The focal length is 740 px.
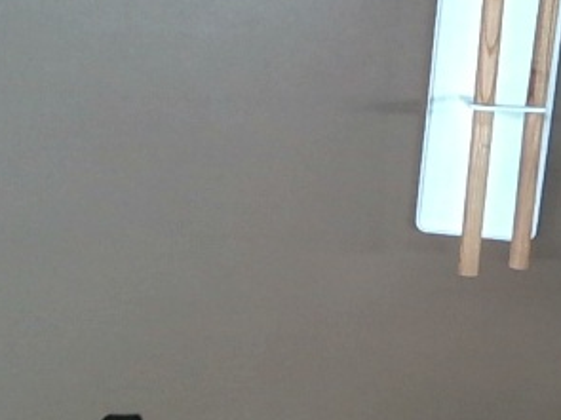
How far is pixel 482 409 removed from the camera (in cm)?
66.6

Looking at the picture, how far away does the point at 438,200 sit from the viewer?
0.62 meters

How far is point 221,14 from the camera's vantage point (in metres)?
0.64

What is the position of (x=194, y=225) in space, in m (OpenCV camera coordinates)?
(-0.073, 0.013, 0.678)

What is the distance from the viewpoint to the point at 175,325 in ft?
2.30

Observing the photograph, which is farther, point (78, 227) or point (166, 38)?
point (78, 227)

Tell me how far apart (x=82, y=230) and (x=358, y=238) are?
0.808 ft

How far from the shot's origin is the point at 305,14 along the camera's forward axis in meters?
0.62

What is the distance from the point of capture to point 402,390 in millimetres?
676

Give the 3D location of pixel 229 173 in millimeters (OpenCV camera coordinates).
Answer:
(-43, -32, 664)

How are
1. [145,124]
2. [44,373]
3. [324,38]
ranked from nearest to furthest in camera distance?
1. [324,38]
2. [145,124]
3. [44,373]

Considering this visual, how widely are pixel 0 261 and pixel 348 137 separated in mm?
335

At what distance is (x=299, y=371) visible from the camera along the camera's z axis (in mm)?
689

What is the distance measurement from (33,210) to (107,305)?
107 millimetres

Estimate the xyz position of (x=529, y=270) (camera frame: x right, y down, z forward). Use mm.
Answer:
(221, 55, 633)

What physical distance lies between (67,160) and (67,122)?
0.03 metres

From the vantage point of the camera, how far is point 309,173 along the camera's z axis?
65.1 centimetres

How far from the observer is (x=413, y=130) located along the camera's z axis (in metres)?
0.63

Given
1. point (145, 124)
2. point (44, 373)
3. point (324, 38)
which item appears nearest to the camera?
point (324, 38)

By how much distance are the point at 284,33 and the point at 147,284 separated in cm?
25.7

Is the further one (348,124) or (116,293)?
(116,293)

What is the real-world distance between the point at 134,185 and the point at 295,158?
0.477ft
